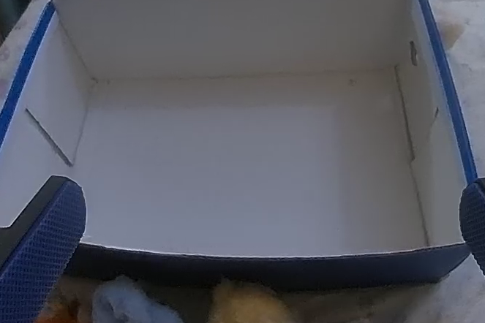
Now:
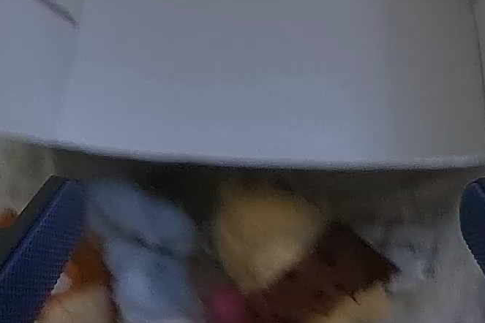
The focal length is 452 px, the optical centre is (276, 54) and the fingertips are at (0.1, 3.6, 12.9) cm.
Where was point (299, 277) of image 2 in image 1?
out of view
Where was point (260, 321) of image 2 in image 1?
out of view
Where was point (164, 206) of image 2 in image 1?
[162, 309]
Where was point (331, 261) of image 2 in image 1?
out of view
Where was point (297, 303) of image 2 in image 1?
out of view
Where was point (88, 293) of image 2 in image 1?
out of view
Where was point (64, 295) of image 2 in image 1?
out of view
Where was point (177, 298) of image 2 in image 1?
out of view
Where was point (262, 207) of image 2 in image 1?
[252, 303]
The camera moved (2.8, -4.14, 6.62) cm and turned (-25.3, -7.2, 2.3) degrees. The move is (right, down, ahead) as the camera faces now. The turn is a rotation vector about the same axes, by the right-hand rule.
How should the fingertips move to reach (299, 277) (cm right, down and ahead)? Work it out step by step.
In image 1: out of view, so can't triangulate
Depth ≈ 17.3 cm
Right of the camera ≈ 1.0 cm
Down from the camera ≈ 9.4 cm
Offset = (right, down, depth) - fingertips = (1.0, 9.4, 17.3) - (0.1, 3.6, 12.9) = (0.9, 5.8, 4.4) cm
Between the fingers? no
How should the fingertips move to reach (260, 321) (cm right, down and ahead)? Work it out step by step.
In image 1: out of view, so can't triangulate
Depth ≈ 17.5 cm
Right of the camera ≈ -0.7 cm
Down from the camera ≈ 11.8 cm
Offset = (right, down, depth) - fingertips = (-0.7, 11.8, 17.5) - (0.1, 3.6, 12.9) = (-0.8, 8.2, 4.6) cm
Between the fingers? no
